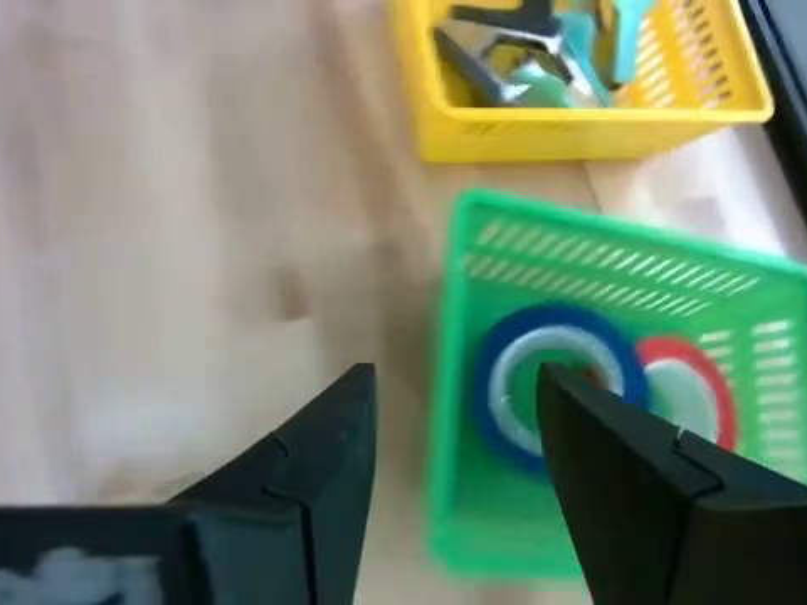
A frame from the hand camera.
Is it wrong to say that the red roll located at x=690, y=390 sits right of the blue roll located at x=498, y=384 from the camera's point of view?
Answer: no
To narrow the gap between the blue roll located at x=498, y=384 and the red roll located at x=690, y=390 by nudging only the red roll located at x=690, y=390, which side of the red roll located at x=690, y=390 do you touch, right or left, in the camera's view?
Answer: right
